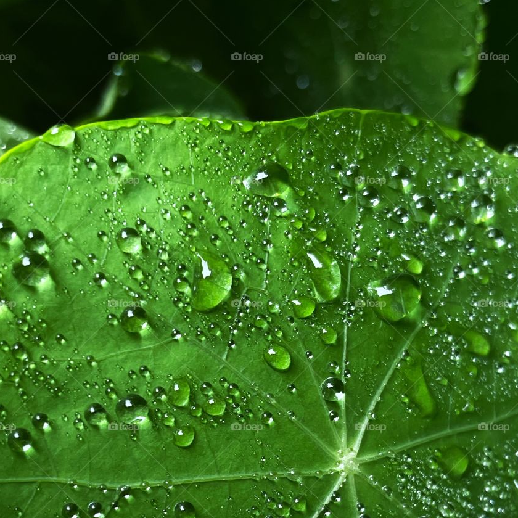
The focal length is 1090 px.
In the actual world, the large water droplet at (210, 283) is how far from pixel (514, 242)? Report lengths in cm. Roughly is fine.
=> 4cm
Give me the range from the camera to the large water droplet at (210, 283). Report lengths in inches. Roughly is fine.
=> 5in
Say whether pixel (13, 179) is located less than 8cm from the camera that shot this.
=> no
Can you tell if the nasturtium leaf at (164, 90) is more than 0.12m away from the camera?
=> yes
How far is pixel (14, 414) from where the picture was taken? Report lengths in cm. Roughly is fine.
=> 12cm
